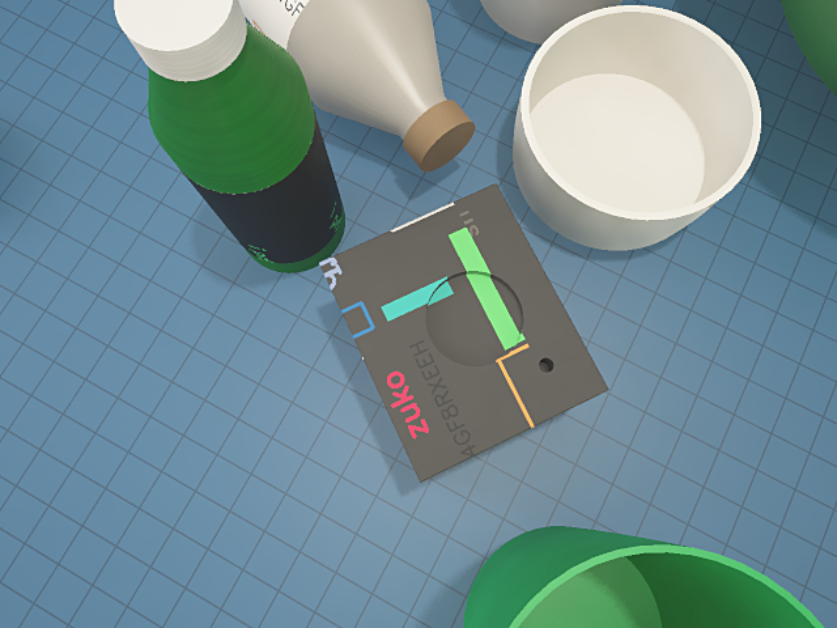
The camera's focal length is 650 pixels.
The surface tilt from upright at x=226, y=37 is 0 deg.
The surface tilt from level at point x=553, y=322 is 0 deg.
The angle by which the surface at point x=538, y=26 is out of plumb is 4 deg.
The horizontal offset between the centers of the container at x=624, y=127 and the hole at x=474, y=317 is 11.9 cm.
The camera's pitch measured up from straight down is 13 deg.
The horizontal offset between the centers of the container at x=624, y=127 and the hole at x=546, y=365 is 12.1 cm.
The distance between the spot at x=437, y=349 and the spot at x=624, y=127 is 16.3 cm.
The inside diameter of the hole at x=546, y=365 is 0.5 cm.
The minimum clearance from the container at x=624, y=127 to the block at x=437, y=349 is 2.4 cm.
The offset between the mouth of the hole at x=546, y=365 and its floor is 1.0 cm.
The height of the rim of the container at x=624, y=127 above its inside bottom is 4.3 cm.
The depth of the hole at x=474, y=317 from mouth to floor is 0.4 cm.
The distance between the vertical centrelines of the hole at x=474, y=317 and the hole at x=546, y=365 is 3.2 cm.
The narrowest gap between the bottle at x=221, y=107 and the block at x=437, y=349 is 1.9 cm.
